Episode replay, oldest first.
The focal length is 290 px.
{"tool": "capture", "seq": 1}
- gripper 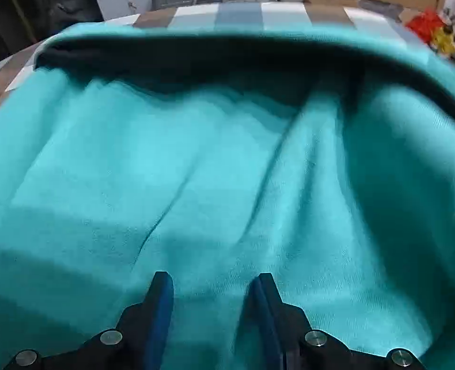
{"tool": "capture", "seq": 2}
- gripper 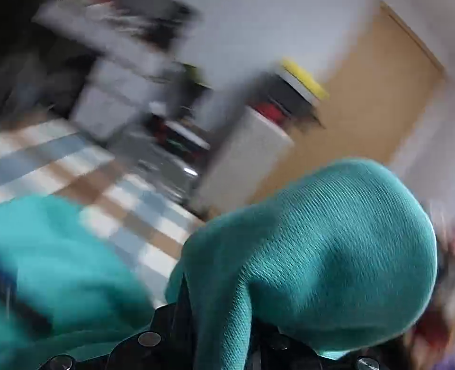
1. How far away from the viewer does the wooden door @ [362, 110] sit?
Close to 1.911 m.
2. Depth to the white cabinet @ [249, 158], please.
Maybe 1.566 m.
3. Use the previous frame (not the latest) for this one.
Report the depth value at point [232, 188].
The depth is 0.146 m.
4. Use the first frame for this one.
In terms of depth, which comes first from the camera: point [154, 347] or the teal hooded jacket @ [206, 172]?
The closer one is point [154, 347].
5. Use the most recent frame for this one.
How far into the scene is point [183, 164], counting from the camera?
Close to 1.380 m.
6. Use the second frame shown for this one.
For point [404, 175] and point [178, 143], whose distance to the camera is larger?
That's point [404, 175].
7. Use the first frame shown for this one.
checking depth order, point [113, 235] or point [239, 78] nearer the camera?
Pretty sure it's point [113, 235].
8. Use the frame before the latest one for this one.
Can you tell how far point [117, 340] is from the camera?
0.068 m from the camera.
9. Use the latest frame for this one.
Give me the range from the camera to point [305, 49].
Roughly 1.808 m from the viewpoint.
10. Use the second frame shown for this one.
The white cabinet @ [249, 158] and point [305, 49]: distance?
That's roughly 0.926 m.
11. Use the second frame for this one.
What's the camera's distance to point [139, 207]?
Close to 0.599 m.
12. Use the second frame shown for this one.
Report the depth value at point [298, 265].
Depth: 0.079 m.
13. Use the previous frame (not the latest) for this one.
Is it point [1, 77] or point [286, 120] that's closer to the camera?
That's point [286, 120].
